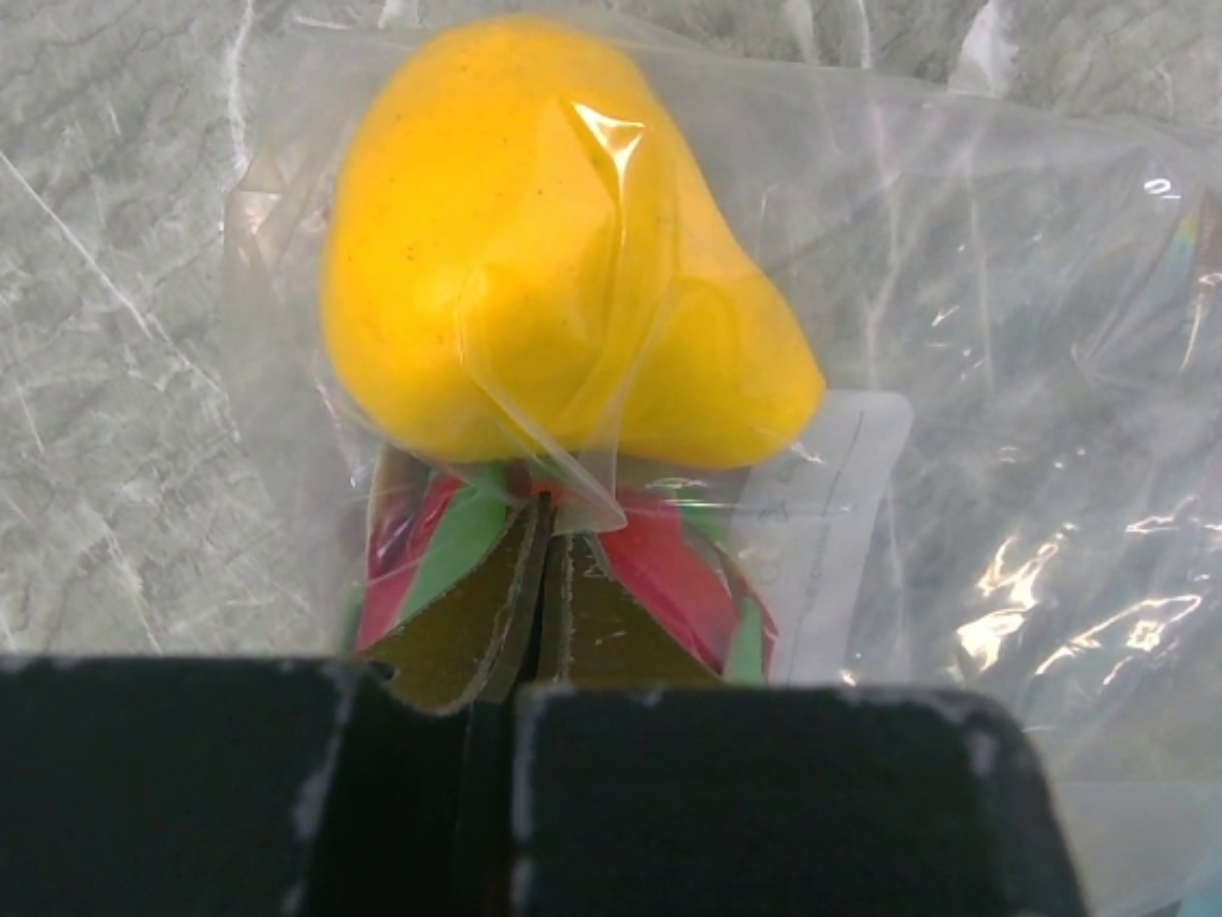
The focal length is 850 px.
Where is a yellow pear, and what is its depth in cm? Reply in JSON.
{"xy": [543, 287], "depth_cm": 12.6}
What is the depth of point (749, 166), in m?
0.193
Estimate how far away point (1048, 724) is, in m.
0.245
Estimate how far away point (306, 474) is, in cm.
21.0
